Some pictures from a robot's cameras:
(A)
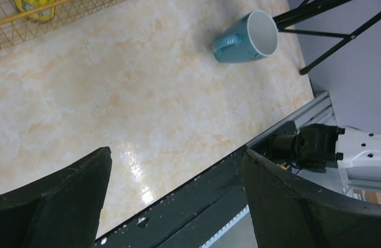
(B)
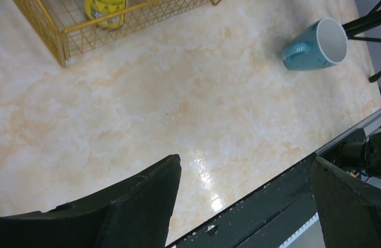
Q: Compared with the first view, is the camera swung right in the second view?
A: No
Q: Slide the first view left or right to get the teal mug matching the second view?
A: Right
